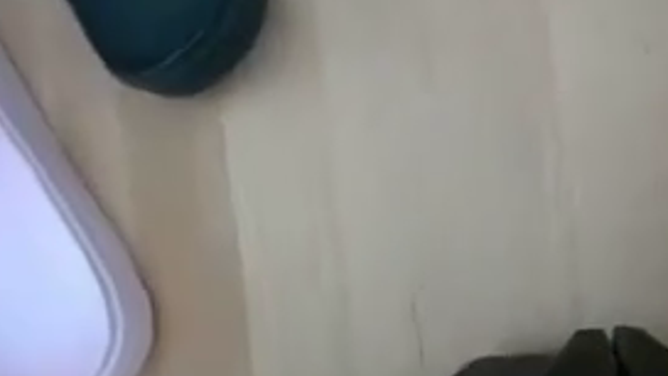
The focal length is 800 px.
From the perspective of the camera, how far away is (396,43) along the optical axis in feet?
1.047

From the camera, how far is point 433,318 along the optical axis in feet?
1.010

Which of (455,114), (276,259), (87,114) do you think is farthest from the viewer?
(87,114)

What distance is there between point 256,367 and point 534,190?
0.137m

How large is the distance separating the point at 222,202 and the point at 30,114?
0.096 m

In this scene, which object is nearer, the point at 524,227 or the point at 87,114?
the point at 524,227

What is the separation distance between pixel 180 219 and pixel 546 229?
158 mm

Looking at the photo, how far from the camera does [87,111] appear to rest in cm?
38.2

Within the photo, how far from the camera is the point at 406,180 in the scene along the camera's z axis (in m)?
0.315

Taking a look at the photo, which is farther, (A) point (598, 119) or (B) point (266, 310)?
(B) point (266, 310)

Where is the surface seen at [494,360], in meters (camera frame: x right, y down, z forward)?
(0.060, 0.064, 0.290)

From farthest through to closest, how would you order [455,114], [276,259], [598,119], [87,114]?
[87,114]
[276,259]
[455,114]
[598,119]

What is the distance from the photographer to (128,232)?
0.371 meters

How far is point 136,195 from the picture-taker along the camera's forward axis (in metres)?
0.370

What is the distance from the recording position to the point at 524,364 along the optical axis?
10.64 inches

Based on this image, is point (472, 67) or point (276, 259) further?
point (276, 259)

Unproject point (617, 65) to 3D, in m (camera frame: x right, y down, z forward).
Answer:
(0.103, -0.046, 0.280)

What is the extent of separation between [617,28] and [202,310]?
0.673ft

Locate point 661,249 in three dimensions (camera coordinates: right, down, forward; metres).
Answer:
(0.118, 0.022, 0.270)

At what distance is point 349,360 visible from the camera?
323 mm

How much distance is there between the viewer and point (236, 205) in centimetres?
34.8

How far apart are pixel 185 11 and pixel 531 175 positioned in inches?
5.77

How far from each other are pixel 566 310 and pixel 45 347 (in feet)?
0.698
